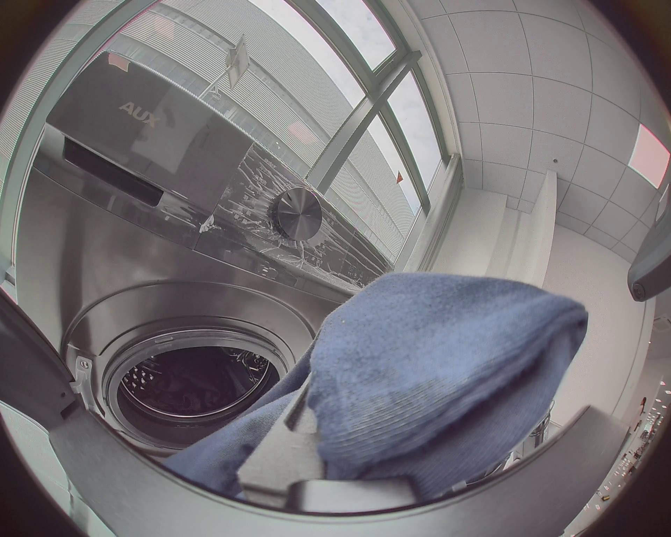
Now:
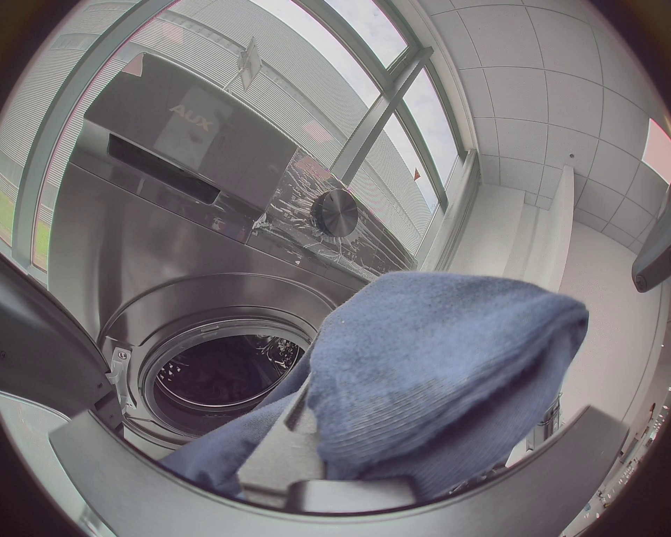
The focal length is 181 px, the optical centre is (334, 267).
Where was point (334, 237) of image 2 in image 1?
[295, 241]
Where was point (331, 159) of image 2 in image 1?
[313, 159]
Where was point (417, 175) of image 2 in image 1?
[400, 178]
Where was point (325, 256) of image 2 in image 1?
[286, 262]
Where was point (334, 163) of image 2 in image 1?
[315, 163]
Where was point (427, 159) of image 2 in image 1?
[410, 162]
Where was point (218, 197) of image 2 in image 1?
[162, 198]
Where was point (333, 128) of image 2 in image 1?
[318, 129]
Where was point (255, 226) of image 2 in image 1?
[202, 229]
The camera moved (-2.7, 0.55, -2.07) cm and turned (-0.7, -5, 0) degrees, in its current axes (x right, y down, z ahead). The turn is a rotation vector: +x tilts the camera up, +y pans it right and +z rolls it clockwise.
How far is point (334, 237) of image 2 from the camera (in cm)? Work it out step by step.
Match in image 1: (295, 241)
Lens distortion: small
With the camera's turn undone = (295, 241) rotated by (0.7, 5, 0) degrees = (311, 239)
Parallax in x = 311 − 334 = -23 px
Pixels from centre = 311 − 334 = -23 px
Depth = (focal length × move right − pixels from centre × move ahead) / parallax = (181 × (-2.7) − (-23) × (-2.07)) / (-23) = (-488.7 − 47.61) / (-23) = -536.31 / (-23) = 23.3 cm
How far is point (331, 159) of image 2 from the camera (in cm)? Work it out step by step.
Match in image 1: (313, 159)
Lens distortion: too large to triangulate
Estimated depth ≈ 106.1 cm
